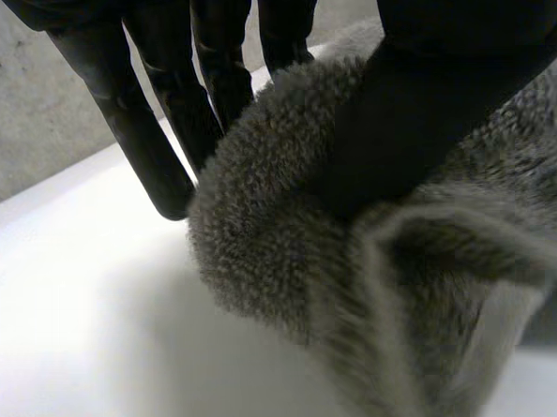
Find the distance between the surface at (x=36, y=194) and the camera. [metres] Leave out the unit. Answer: 0.474
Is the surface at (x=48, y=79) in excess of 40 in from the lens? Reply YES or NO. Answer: NO.
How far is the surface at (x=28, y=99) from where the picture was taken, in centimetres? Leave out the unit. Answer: 49.6
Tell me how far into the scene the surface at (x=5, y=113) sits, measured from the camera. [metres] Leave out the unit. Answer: 0.479
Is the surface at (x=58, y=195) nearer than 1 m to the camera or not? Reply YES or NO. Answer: YES.
